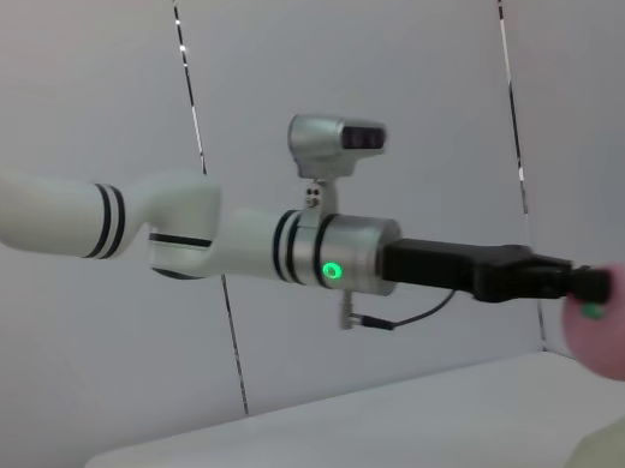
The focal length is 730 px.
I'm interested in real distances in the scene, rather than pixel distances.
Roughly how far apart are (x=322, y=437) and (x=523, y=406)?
217 mm

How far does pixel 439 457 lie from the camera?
0.683m

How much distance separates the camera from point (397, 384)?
3.031ft

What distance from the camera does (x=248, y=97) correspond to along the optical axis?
0.861 m

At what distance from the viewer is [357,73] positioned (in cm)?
88.8

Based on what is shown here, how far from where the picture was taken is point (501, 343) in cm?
96.5

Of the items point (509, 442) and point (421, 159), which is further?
point (421, 159)

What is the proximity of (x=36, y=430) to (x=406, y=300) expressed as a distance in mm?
470

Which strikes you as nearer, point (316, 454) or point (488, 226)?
point (316, 454)

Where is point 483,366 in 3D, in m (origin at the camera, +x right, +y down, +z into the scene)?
(0.221, 0.172, 0.947)

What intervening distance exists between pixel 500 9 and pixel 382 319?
41.3 cm

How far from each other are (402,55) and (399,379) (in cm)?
40.7

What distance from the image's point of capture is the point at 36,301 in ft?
2.707

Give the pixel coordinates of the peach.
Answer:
(620, 324)

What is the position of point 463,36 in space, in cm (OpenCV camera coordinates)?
(18.6, -24.5, 91.3)

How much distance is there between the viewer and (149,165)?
2.761 ft

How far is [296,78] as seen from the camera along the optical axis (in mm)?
871
